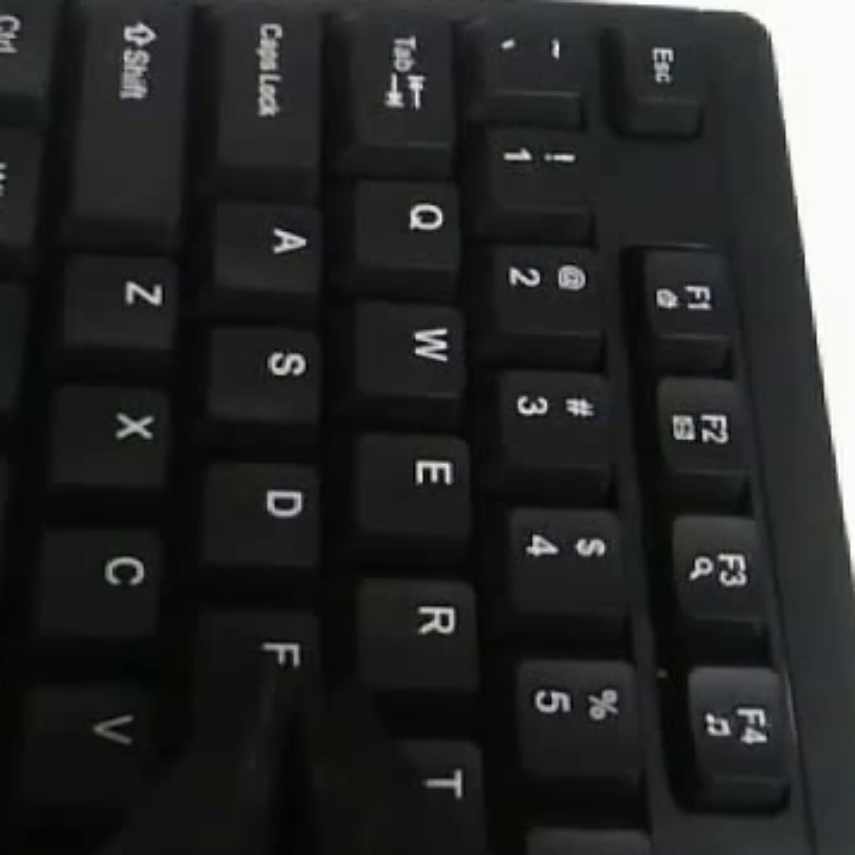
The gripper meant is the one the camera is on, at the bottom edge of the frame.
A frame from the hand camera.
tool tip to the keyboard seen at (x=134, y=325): 66 mm
